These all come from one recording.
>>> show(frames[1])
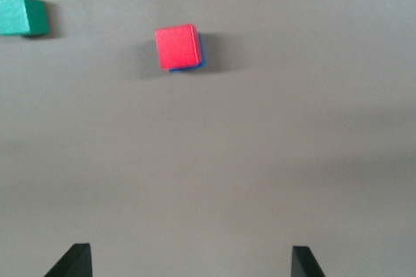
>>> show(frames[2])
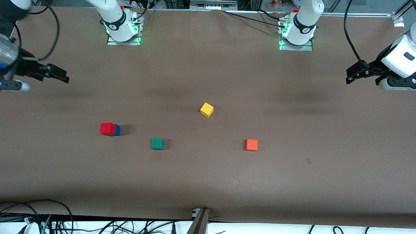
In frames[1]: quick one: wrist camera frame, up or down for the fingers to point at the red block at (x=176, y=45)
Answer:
up
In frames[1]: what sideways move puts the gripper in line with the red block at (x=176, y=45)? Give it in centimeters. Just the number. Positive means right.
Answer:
-4
